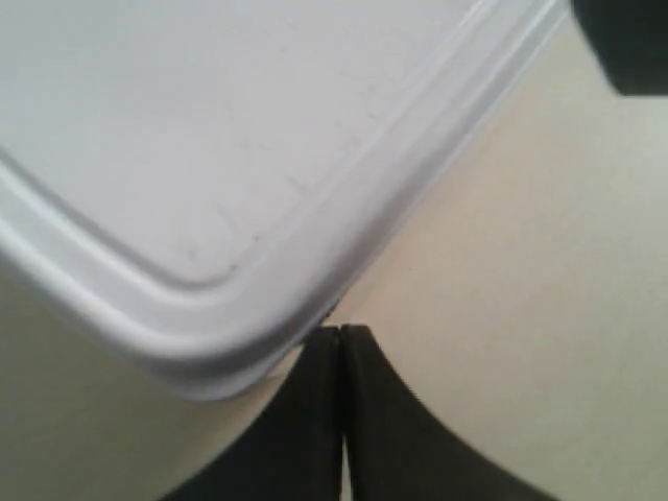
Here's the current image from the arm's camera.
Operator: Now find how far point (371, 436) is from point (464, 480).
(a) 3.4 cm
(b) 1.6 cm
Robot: b
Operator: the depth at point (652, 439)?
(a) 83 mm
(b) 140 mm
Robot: b
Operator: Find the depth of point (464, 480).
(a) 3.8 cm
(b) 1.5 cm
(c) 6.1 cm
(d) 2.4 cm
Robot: c
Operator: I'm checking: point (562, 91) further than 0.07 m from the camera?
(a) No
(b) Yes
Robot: b
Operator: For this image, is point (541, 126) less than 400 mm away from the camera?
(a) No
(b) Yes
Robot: b
